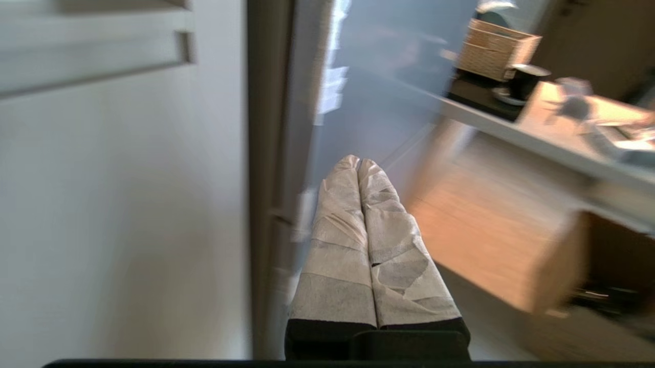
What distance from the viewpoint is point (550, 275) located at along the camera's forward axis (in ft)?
4.500

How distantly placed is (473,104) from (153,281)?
0.902 meters

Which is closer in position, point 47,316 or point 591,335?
point 47,316

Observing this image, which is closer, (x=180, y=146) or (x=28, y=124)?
(x=28, y=124)

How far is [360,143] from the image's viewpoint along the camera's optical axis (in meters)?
0.541

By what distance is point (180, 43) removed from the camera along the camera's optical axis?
0.290m

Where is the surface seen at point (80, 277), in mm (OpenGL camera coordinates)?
(-233, -87, -319)

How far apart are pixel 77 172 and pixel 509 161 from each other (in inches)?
103.93

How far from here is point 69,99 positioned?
0.241 meters

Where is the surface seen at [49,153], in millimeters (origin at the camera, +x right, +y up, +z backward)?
(-202, 24, -247)

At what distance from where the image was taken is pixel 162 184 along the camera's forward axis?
34.9cm

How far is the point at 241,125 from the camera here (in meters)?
0.399

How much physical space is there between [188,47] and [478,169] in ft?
7.496

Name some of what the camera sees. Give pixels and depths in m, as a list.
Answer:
- white cabinet (117, 193): 0.310 m

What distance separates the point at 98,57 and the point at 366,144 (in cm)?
40.1

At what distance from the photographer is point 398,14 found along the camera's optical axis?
44.9 centimetres

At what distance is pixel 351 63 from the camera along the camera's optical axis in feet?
1.309

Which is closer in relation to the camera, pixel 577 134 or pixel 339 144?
pixel 339 144
